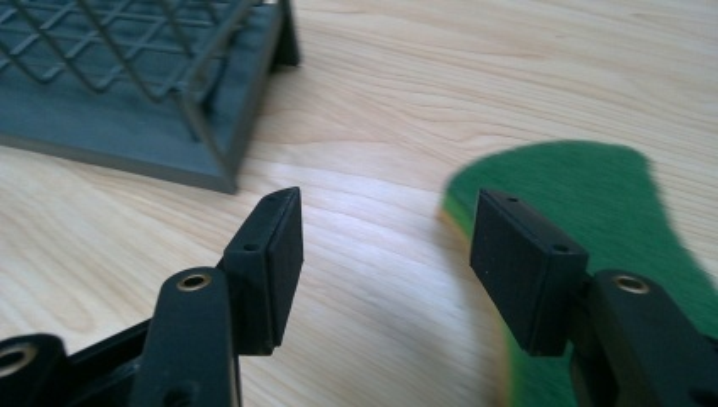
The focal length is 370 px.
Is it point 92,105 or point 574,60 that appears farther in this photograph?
point 574,60

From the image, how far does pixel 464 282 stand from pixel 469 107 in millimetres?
95

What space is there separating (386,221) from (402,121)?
5.9 cm

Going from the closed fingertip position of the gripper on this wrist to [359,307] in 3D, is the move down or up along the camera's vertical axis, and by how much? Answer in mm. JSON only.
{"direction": "down", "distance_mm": 33}

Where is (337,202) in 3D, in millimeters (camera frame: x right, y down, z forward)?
(-9, 0, 165)

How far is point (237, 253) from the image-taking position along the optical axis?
0.231 ft

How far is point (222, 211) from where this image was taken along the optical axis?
0.165 m

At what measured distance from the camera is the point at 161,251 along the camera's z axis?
0.156m

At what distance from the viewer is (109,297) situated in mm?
147

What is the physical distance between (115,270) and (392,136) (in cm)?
13.7

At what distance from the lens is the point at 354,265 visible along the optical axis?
0.490 ft

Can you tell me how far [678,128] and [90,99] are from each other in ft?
0.937

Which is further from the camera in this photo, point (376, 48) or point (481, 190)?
point (376, 48)

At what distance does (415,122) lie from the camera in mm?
188

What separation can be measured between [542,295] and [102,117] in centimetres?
19.5

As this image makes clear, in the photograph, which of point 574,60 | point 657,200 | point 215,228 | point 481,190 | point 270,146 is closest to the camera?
point 481,190

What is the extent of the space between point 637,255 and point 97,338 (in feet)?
0.637

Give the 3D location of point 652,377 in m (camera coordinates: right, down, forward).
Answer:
(0.038, 0.022, 0.047)

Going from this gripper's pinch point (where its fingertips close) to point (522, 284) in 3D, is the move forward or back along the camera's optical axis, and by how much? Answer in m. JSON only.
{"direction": "back", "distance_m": 0.035}

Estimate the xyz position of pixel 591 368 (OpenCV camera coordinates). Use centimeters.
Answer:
(4.1, 2.9, 6.5)

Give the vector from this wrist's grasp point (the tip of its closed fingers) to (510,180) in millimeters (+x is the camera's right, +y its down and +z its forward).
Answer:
(43, -14, 14)

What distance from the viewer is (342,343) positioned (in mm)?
135

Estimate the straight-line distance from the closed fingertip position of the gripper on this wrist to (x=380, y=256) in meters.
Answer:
0.042

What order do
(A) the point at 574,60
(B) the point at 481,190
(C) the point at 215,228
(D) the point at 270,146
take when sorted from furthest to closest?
(A) the point at 574,60, (D) the point at 270,146, (C) the point at 215,228, (B) the point at 481,190

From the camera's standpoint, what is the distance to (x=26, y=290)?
15.0 centimetres

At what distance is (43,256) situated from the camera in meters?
0.158

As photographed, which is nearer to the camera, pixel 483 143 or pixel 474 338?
pixel 474 338
